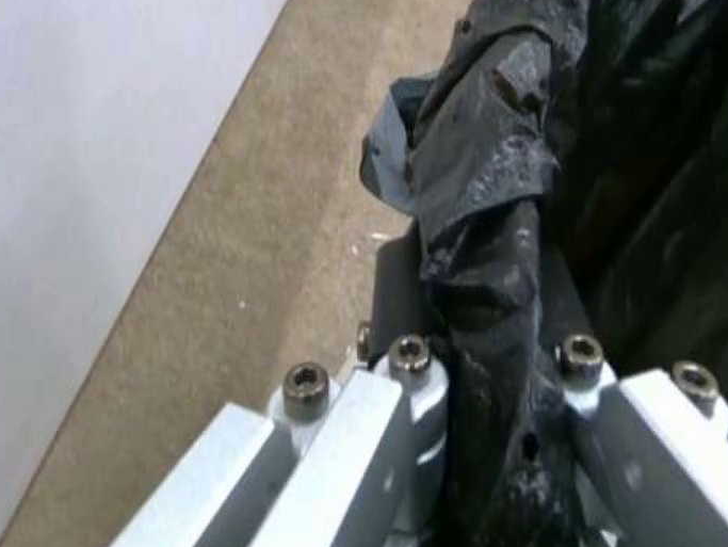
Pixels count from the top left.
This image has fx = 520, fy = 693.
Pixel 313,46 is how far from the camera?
About 28.7 inches
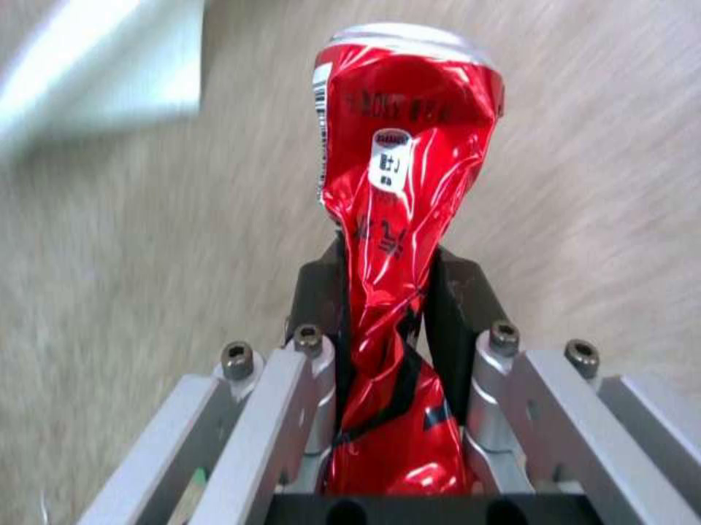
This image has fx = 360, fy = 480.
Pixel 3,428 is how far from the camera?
About 7.8 inches
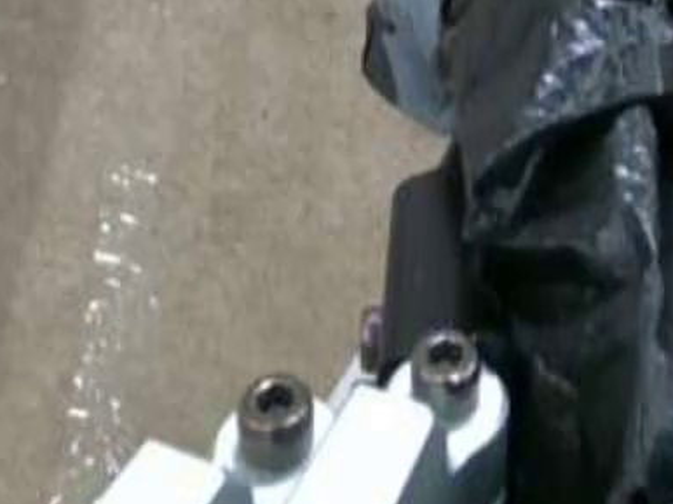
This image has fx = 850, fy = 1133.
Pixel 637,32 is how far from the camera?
About 4.1 inches
